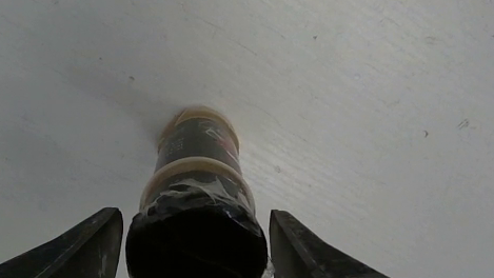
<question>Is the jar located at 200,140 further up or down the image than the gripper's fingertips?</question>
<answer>Up.</answer>
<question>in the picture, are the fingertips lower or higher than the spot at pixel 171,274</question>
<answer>Higher.</answer>
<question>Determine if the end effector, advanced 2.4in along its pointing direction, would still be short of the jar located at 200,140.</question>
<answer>Nope.</answer>
